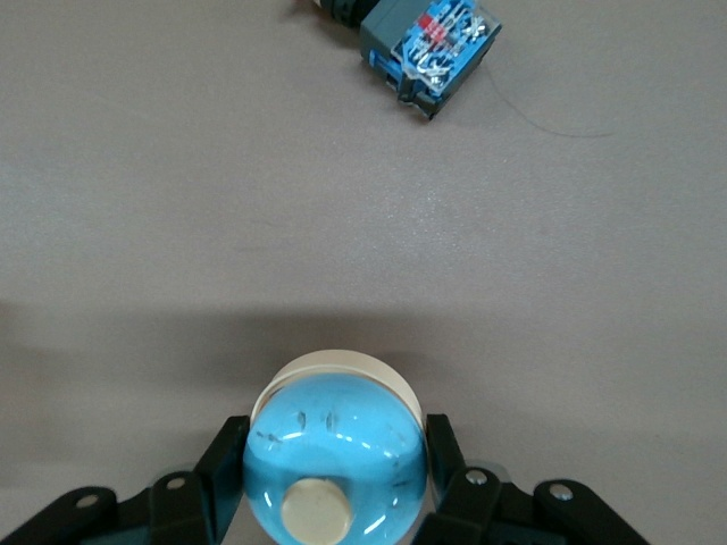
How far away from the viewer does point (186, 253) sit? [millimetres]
182
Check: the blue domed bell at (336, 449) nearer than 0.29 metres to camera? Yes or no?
yes
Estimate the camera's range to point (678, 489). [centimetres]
17.6
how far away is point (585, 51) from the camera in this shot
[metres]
0.176
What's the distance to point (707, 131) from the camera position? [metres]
0.175
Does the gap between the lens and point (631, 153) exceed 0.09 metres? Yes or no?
yes
